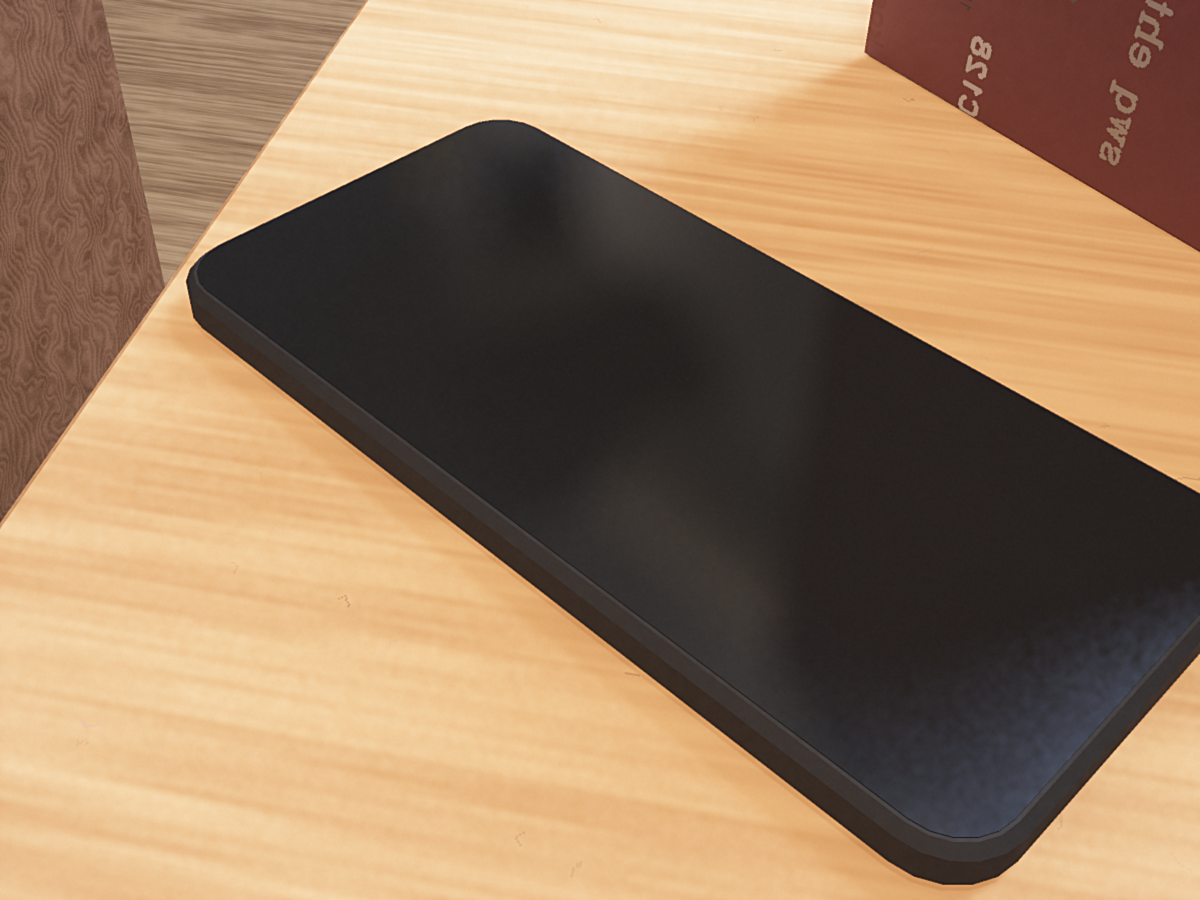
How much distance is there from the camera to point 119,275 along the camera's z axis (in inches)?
34.12

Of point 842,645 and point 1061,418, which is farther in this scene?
point 1061,418

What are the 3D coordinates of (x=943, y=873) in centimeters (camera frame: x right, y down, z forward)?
(3.8, 4.7, 16.4)

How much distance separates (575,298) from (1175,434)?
95mm

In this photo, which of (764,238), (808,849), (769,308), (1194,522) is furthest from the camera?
(764,238)

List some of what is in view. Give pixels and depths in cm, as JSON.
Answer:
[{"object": "phone", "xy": [736, 482], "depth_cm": 20.3}]

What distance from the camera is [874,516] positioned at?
19.9 cm

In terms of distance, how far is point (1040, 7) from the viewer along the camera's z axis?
26.7cm

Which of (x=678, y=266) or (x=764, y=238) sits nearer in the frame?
(x=678, y=266)

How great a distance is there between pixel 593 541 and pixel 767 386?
0.041 metres

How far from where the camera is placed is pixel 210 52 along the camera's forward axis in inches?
67.79

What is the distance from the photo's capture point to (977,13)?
280 millimetres

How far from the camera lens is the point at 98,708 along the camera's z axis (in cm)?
18.2

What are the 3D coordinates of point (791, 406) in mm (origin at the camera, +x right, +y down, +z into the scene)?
(28, -6, 215)

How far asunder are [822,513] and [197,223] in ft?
4.466

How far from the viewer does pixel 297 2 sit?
1819 millimetres

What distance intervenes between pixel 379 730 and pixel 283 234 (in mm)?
97

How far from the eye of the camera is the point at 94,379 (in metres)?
0.856
